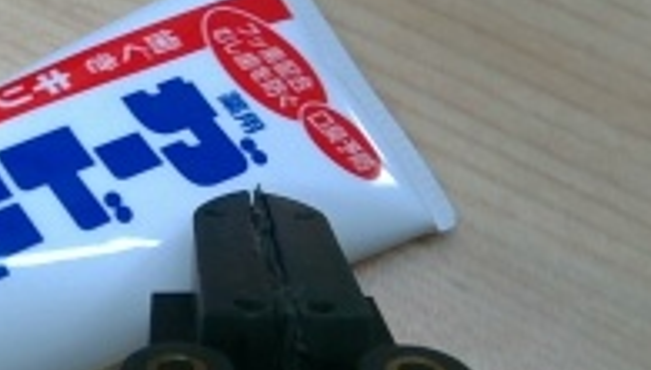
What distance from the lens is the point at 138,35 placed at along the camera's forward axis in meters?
0.11

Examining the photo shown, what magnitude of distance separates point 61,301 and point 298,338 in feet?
0.13

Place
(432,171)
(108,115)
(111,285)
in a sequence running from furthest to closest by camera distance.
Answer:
(432,171) > (108,115) > (111,285)

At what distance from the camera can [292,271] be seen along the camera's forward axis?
0.272 feet

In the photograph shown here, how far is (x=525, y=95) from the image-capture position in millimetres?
139

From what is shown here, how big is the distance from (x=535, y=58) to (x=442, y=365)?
0.270 ft

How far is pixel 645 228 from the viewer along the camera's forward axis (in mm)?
132

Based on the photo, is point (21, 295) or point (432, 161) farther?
point (432, 161)

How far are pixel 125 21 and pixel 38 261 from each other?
4.4 cm

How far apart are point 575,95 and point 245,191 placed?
7.0cm

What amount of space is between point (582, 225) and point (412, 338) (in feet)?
0.12

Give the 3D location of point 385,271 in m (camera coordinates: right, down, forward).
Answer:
(0.009, 0.014, 0.121)

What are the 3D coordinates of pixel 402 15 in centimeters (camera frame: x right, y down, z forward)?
(1.4, -3.2, 14.3)

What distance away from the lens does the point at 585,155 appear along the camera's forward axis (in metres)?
0.14

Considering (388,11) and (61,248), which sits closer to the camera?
(61,248)

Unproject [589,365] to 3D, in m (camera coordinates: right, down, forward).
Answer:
(0.041, 0.029, 0.124)

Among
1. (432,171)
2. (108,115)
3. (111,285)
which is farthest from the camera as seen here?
(432,171)

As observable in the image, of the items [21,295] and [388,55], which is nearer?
[21,295]

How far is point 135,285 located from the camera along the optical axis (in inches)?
3.66

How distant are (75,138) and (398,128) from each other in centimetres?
5.6

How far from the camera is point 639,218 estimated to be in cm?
13.2

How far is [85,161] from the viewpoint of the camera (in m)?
0.11

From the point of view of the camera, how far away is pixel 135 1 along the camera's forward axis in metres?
0.14
